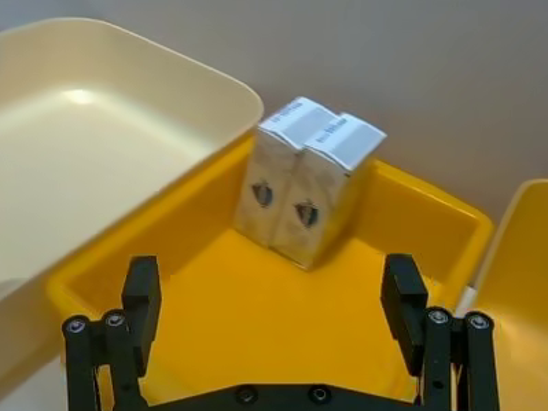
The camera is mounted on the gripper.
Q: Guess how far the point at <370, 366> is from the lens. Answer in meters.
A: 0.359 m
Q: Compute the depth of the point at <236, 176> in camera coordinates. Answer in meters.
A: 0.396 m
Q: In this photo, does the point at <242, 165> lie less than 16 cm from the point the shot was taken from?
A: No
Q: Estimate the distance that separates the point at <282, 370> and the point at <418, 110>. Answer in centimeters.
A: 20.2 cm
